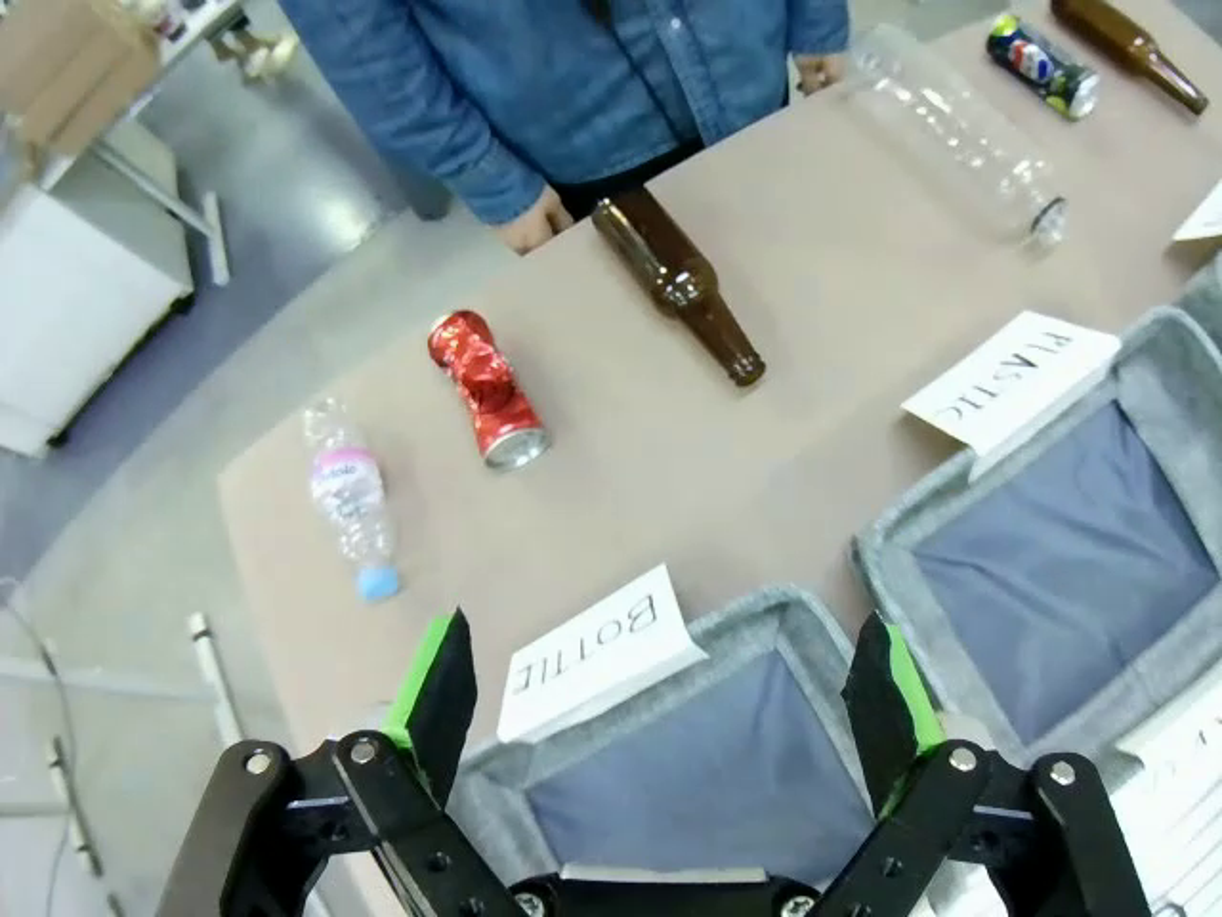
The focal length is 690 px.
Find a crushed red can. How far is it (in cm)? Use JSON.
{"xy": [510, 438], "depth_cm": 49.3}
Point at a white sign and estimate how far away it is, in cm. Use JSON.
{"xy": [631, 640], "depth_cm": 40.4}
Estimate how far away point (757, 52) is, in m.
0.575
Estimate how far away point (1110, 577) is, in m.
0.386
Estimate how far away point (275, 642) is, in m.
0.550
